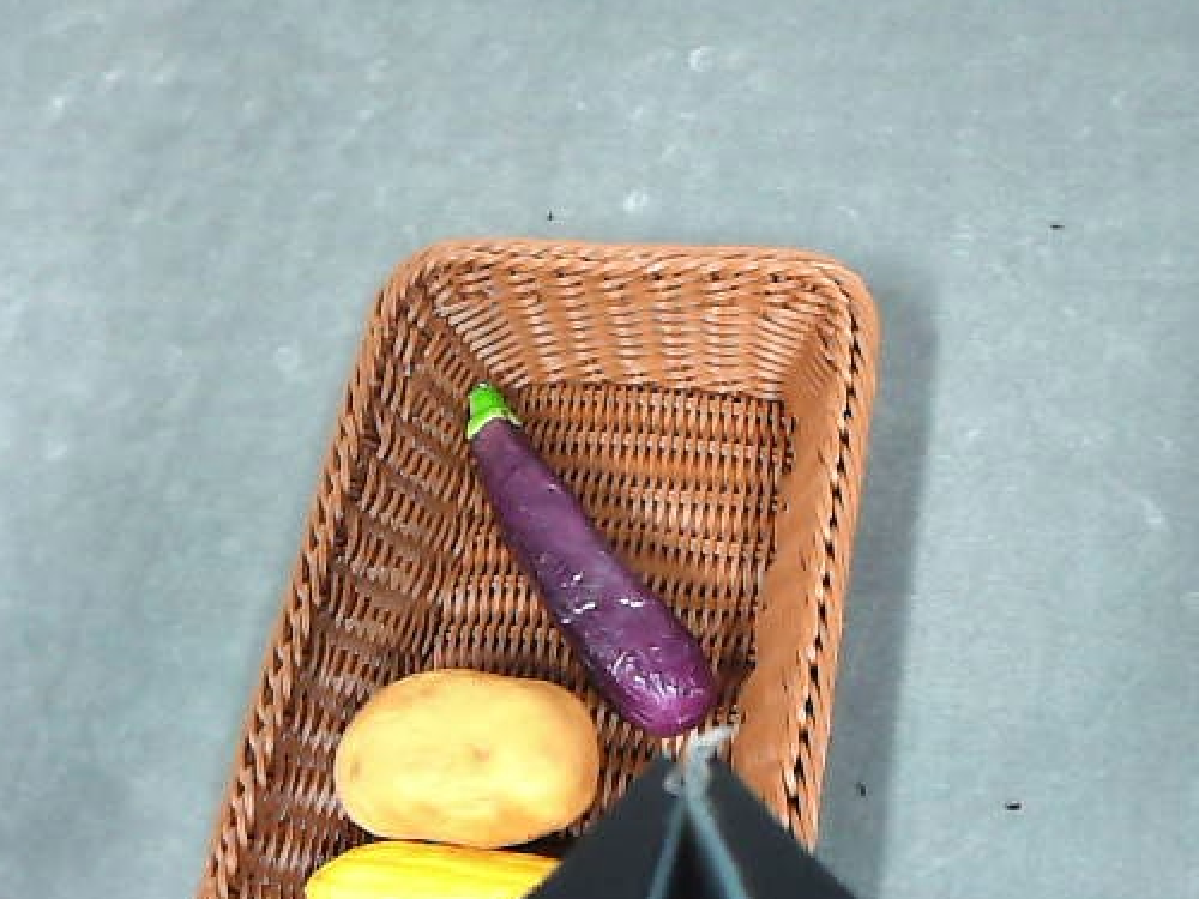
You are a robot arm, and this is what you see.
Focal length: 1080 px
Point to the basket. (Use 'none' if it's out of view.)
<823, 535>

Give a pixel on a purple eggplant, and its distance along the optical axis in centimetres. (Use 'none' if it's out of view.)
<591, 578>, 37.9 cm

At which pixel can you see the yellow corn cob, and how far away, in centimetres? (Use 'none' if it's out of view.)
<423, 897>, 34.9 cm

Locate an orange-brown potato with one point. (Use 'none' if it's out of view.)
<468, 753>

